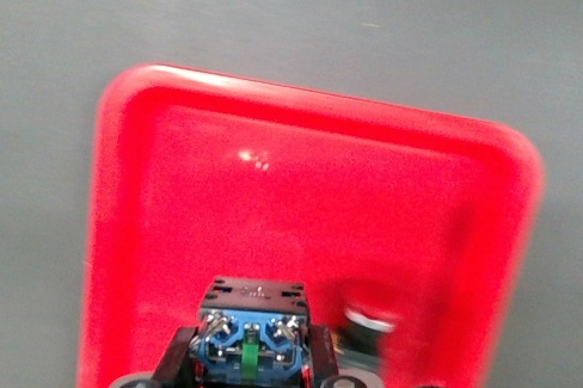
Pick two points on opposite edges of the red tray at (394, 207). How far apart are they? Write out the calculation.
Real size ≈ 26.8 cm
Opposite edges: (90, 232), (518, 267)
Size in the image = √((518 − 90)² + (267 − 232)²) = 429 px
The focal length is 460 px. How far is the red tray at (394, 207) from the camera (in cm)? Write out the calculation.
Distance = focal length × real size / size in the image = 460 × 26.8 / 429 = 28.7 cm
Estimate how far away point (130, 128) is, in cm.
28.8
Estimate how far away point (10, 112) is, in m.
0.30
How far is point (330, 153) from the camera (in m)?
0.30
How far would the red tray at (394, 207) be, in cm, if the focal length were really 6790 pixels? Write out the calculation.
Distance = focal length × real size / size in the image = 6790 × 26.8 / 429 = 424.2 cm
